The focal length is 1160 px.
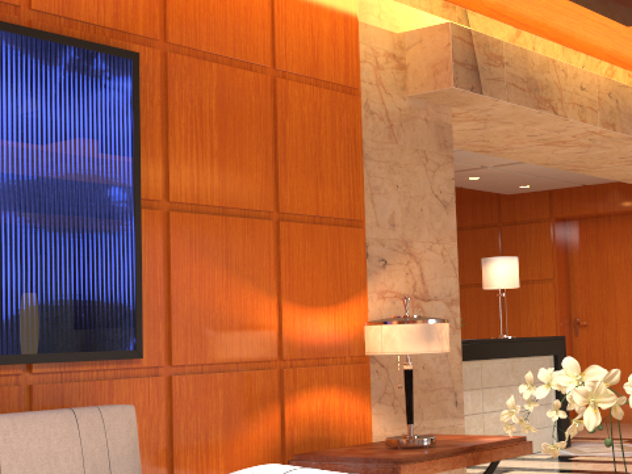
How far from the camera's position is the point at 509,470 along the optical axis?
1010cm

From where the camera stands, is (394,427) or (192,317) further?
(394,427)

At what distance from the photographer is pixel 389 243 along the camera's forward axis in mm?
7208

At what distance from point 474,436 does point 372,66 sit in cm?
235

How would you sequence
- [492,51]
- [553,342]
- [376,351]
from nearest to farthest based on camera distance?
[376,351]
[492,51]
[553,342]

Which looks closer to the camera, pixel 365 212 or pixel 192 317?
pixel 192 317

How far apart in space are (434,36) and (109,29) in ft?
8.18

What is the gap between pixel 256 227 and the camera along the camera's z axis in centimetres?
623

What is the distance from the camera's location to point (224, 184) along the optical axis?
6074mm

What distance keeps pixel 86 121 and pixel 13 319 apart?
97 centimetres

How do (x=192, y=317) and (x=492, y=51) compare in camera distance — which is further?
(x=492, y=51)

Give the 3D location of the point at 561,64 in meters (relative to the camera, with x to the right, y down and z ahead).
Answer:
(1.80, -1.26, 8.41)

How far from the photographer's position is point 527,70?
8.01 meters

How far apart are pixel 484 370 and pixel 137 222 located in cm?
601

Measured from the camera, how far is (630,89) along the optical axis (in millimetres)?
9293

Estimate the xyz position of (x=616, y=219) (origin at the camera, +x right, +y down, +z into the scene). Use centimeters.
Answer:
(391, -22, 1489)

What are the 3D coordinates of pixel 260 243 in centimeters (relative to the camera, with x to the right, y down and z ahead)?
(-29, 3, 625)

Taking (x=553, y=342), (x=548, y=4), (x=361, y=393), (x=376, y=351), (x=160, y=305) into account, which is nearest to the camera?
(x=160, y=305)

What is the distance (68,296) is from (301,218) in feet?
5.63

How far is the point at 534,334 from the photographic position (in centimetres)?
1520

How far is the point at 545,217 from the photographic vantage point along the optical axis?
1517 centimetres

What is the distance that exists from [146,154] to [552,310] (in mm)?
10236

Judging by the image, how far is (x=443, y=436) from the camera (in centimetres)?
675
